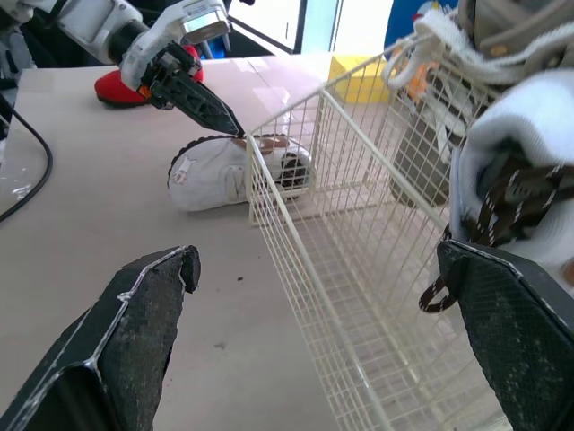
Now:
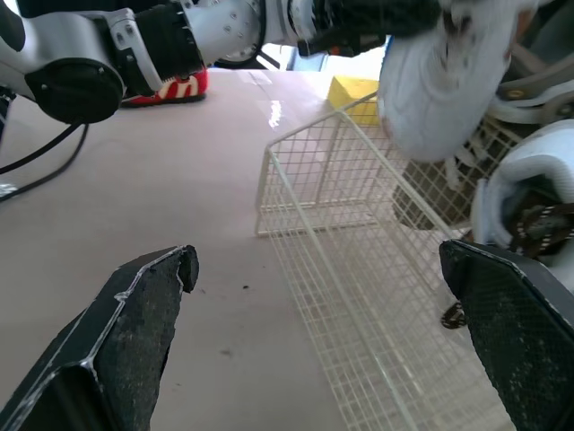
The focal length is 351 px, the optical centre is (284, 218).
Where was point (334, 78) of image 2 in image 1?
[334, 58]
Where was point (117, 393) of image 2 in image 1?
on the gripper
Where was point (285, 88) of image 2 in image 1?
[284, 73]
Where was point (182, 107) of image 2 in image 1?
hidden
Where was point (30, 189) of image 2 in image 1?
[32, 195]
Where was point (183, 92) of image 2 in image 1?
hidden
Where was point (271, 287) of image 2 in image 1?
[263, 278]
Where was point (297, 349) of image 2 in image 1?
[287, 339]
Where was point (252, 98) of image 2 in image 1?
[250, 86]
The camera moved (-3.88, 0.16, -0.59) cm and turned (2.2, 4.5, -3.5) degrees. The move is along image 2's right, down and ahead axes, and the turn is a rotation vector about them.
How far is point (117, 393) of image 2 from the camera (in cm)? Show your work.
Same point in image 1: it moves with the camera, so can't triangulate
Estimated depth ≈ 6.2 cm
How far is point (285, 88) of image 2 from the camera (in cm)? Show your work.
Same point in image 1: (284, 73)
Lens distortion: small
Without the rotation = (284, 73) rotated by (-2.2, -4.5, 3.5) degrees = (265, 88)
Parallax in x = 265 − 285 = -20 px
Pixels from centre = 265 − 284 = -19 px
Depth = (focal length × move right − pixels from centre × move ahead) / parallax = (351 × (-3.88) − (-19) × (-0.59)) / (-20) = (-1361.88 − 11.21) / (-20) = -1373.09 / (-20) = 68.7 cm
